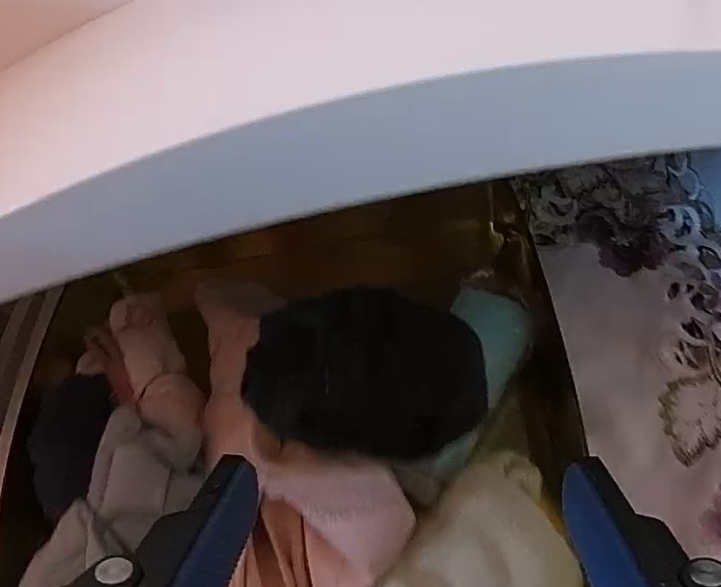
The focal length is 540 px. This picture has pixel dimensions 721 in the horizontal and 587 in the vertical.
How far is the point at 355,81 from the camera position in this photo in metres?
0.115

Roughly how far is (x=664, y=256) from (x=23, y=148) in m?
0.322

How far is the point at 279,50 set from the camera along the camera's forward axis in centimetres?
14.1

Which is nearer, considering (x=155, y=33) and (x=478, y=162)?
(x=478, y=162)

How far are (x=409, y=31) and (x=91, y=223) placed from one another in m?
0.100

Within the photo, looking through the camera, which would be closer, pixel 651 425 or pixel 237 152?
pixel 237 152

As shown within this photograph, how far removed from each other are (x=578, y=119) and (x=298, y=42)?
8.2 cm

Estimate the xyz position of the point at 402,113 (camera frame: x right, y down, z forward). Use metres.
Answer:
(0.009, -0.040, 0.114)

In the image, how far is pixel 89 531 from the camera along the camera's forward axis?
19.9 centimetres

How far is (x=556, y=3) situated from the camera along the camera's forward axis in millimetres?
124

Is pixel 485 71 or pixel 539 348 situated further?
pixel 539 348

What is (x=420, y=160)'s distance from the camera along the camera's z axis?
0.402 ft

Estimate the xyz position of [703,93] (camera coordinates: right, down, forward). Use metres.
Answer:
(0.082, -0.050, 0.103)

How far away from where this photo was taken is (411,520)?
180 mm

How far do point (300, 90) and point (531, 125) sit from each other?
5.4cm

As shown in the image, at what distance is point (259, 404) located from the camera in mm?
199

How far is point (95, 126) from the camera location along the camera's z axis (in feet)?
0.483

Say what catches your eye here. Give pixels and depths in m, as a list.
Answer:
- pink garment (327, 530): 0.177 m
